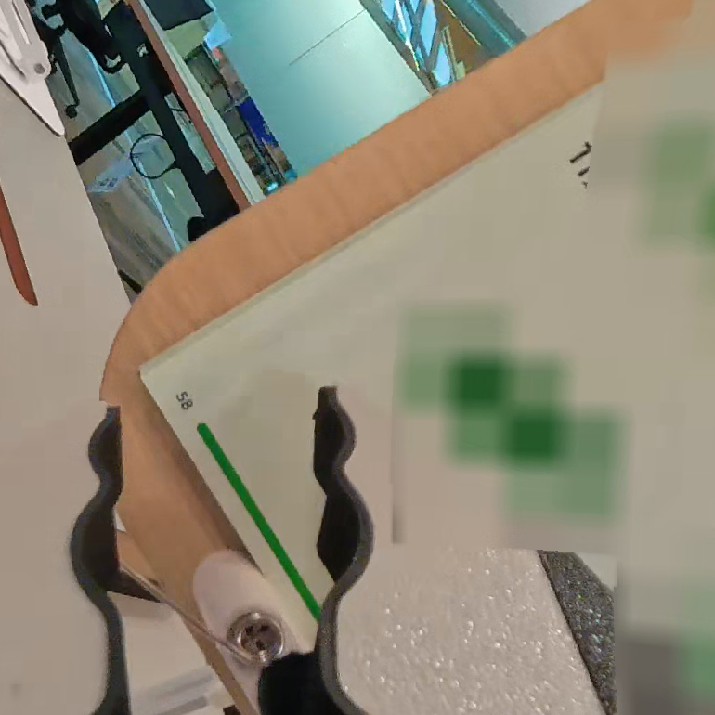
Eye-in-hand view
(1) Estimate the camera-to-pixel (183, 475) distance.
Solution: 0.158 metres, roughly.
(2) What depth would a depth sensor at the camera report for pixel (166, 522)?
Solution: Looks like 0.156 metres.
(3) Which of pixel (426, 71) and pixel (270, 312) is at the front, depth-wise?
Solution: Pixel (270, 312).
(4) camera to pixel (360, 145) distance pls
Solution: I'd estimate 0.176 metres.
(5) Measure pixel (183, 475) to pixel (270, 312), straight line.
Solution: Estimated: 0.040 metres.
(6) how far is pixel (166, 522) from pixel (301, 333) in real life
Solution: Estimated: 0.050 metres.
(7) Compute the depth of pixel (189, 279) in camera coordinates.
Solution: I'd say 0.164 metres.
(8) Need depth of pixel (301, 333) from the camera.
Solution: About 0.163 metres.
